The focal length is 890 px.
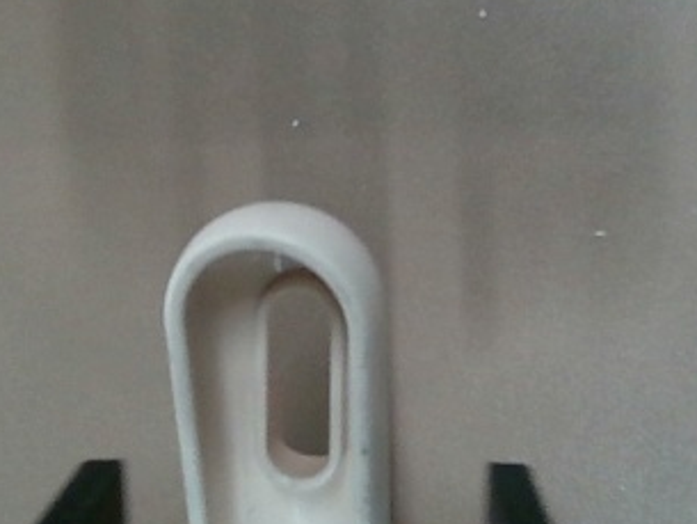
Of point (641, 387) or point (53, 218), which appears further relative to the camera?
point (53, 218)

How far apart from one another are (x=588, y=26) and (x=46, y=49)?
0.451 feet

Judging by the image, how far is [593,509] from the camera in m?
0.213

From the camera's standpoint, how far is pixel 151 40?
8.77 inches

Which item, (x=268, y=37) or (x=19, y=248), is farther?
(x=19, y=248)

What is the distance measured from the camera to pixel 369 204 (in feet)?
0.708

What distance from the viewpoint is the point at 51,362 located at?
239mm

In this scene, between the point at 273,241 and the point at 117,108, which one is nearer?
the point at 273,241

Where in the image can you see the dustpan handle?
(284, 431)

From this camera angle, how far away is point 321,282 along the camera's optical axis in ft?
0.415

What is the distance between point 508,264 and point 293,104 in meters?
0.065

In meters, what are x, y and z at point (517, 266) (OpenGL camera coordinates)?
(0.040, -0.001, -0.210)

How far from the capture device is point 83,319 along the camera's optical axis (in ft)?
0.771

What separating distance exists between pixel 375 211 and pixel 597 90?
2.34 inches

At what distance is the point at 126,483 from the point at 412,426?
0.078 m

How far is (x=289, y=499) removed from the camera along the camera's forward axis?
0.140 metres

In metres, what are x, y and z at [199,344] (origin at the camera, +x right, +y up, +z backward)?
(-0.021, -0.011, -0.125)

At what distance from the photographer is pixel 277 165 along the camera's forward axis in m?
0.220
